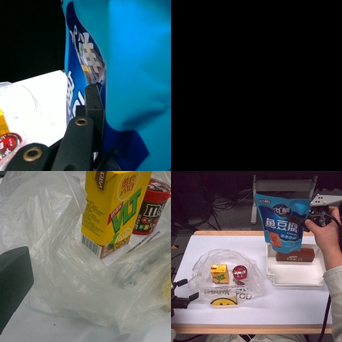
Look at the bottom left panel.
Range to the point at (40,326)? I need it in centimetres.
Roughly 14.7 centimetres from the viewpoint.
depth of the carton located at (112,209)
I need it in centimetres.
The camera is 16.6 centimetres from the carton located at (112,209).
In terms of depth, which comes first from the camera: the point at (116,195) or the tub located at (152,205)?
the point at (116,195)
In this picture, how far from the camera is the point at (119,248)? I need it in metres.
0.228 metres, roughly.
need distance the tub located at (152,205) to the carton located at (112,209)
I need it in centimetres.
Approximately 9.2 centimetres.
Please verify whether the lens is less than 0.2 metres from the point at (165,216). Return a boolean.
False
